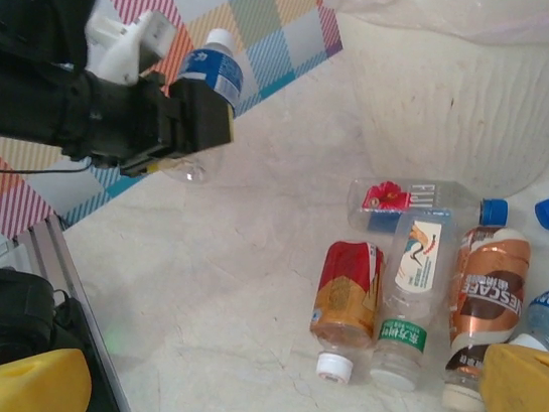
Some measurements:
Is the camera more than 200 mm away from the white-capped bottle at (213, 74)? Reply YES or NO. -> YES.
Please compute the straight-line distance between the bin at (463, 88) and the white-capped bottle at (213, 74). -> 218 mm.
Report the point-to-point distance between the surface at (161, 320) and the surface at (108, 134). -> 262 mm.
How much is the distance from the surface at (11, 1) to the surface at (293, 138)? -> 458 mm.
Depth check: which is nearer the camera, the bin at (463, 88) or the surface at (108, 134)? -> The surface at (108, 134).
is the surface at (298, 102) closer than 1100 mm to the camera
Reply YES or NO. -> YES.
